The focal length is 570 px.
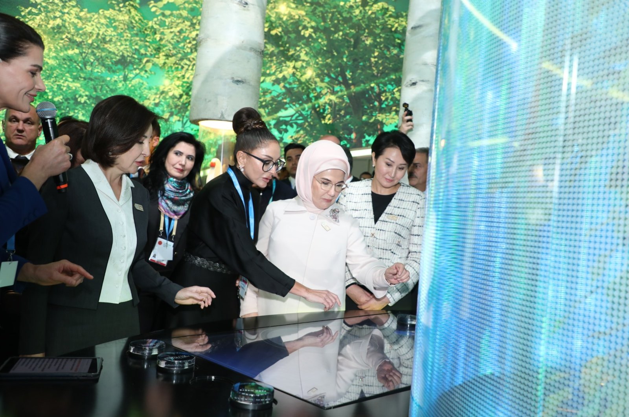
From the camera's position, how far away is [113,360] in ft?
4.61

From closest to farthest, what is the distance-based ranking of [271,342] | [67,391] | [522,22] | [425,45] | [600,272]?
[600,272], [522,22], [67,391], [271,342], [425,45]

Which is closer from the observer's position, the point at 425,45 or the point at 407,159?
the point at 407,159

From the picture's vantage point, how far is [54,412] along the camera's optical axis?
1046mm

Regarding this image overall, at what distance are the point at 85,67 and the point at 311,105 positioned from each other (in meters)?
5.13

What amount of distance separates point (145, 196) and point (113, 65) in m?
11.8

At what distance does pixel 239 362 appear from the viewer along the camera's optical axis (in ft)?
4.80

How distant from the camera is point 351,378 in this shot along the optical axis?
139 centimetres

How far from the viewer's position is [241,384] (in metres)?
1.17

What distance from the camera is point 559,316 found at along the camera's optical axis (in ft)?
1.98

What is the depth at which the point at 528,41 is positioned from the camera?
664 mm

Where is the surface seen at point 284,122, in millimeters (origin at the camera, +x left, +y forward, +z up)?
(705, 13586, 2050)

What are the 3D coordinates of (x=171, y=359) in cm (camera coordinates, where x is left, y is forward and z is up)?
(33, 134, -35)

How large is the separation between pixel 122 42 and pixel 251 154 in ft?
37.7

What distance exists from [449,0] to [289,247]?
1854 millimetres

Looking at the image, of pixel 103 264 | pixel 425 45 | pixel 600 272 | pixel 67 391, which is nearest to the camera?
pixel 600 272

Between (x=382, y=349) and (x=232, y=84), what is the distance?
10.1 feet

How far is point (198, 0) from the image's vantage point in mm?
13484

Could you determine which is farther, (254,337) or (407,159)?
(407,159)

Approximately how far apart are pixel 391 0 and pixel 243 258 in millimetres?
12483

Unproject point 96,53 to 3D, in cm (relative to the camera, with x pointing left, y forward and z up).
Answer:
(489, 1281, 348)

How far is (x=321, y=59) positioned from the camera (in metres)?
13.7
